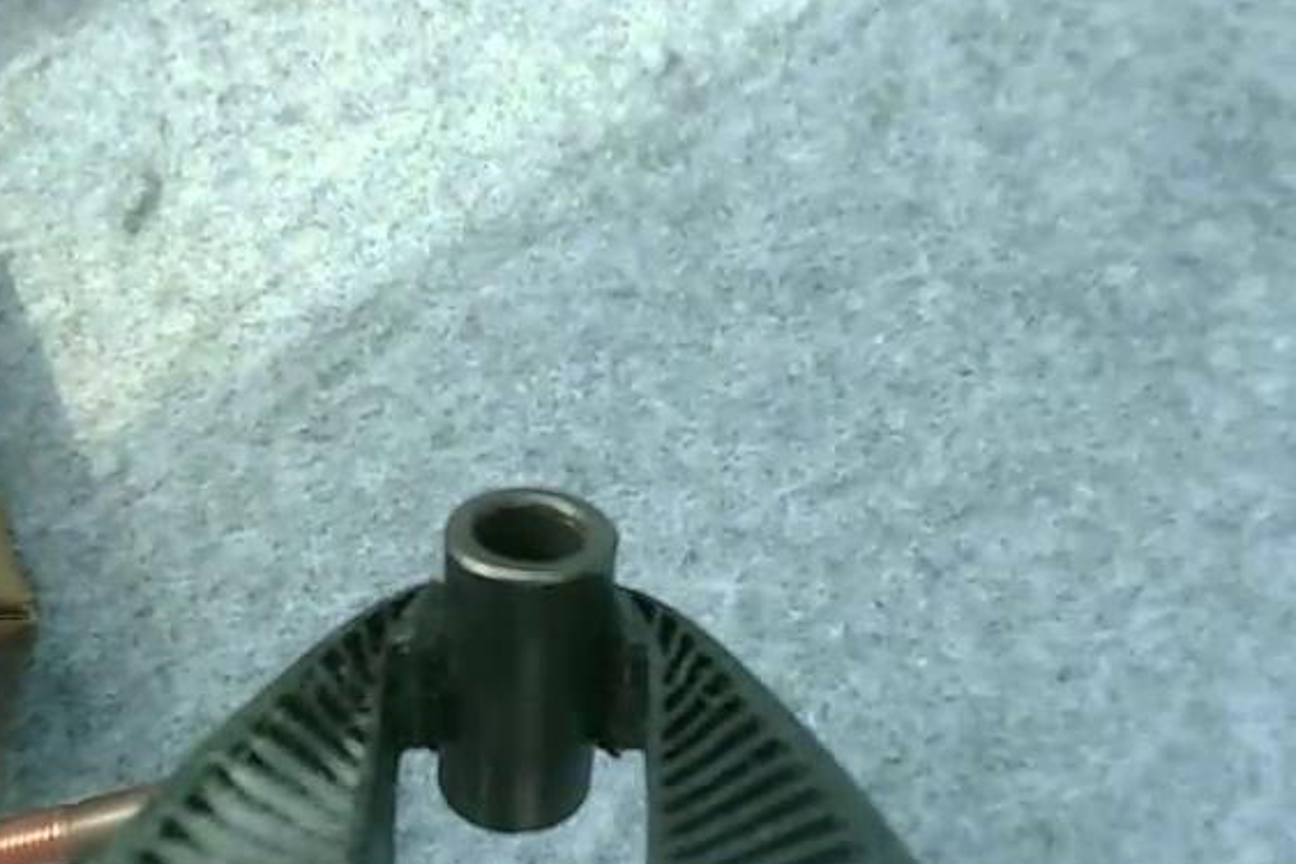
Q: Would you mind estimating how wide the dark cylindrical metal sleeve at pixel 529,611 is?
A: about 1.8 centimeters
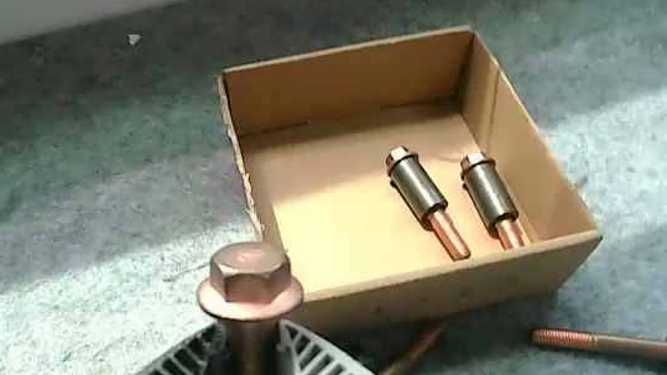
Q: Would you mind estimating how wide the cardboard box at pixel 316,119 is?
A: about 16.3 centimeters
